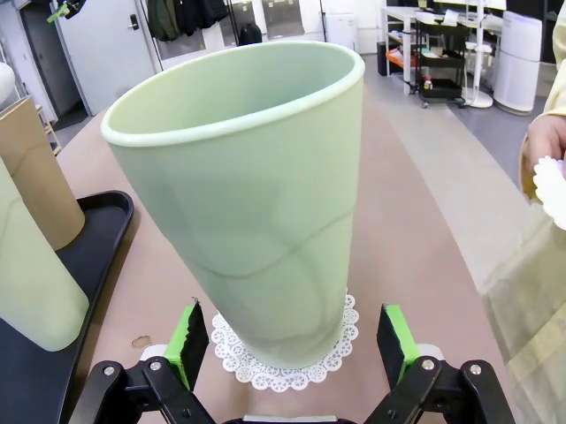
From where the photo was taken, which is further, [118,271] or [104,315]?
[118,271]

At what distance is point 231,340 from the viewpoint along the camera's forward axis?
19.5cm

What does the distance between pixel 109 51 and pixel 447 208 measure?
4.053 m

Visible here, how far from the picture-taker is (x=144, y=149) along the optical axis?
71 millimetres

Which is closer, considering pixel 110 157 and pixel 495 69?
pixel 110 157

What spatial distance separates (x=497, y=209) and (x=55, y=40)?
19.644 feet

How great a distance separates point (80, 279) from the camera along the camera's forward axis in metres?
0.253

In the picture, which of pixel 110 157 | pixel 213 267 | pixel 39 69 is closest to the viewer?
pixel 213 267

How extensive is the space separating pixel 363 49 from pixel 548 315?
393.2 centimetres

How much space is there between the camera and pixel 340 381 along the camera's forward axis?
0.168 metres

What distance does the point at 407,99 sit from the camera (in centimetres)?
239.7

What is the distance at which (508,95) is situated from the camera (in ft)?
6.531

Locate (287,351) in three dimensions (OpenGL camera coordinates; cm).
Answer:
(0.1, -6.5, -15.4)

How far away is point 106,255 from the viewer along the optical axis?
0.893 ft

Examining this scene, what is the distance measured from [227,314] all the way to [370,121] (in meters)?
0.329

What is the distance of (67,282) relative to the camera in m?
0.205

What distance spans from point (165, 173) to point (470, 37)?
2.963m

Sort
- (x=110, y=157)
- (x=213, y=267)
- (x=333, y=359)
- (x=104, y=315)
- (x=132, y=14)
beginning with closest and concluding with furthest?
(x=213, y=267) → (x=333, y=359) → (x=104, y=315) → (x=110, y=157) → (x=132, y=14)

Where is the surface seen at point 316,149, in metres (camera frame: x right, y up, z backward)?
(0.008, 0.018, -0.078)

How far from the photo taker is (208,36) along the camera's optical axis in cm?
330.0

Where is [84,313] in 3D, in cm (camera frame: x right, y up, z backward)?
(-16.4, -7.4, -21.9)

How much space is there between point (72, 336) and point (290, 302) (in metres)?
0.199

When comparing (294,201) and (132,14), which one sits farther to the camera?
(132,14)
